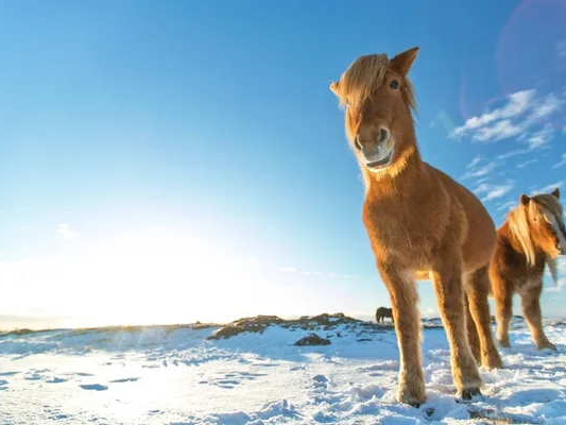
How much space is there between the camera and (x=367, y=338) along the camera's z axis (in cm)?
894

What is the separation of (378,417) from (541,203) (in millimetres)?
5566

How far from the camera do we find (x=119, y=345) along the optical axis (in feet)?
32.6

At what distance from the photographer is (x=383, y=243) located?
330 cm

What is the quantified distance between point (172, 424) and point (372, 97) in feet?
9.61

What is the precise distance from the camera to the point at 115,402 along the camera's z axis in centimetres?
334

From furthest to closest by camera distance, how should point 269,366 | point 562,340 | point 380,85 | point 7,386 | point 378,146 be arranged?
point 562,340, point 269,366, point 7,386, point 380,85, point 378,146

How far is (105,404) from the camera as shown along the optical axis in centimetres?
327

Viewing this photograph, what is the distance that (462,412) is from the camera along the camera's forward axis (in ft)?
7.89

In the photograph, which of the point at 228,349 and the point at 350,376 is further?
the point at 228,349

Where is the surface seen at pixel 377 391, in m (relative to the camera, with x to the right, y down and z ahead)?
(0.89, 1.67, 3.40)

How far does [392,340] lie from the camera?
8.63 m

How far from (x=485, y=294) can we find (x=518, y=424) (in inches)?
121

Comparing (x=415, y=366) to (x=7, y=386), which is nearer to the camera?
(x=415, y=366)

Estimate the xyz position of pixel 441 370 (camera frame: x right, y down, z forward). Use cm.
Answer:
(183, 182, 419)

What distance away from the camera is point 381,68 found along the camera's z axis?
331cm

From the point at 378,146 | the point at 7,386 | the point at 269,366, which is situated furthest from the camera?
the point at 269,366

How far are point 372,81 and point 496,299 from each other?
16.6ft

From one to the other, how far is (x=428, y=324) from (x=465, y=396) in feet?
40.8

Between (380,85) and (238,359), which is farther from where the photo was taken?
(238,359)

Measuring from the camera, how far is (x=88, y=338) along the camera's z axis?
38.1 feet

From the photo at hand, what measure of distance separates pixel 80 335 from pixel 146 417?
11.3 meters

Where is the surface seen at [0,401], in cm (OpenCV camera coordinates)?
(-248, 165, 333)
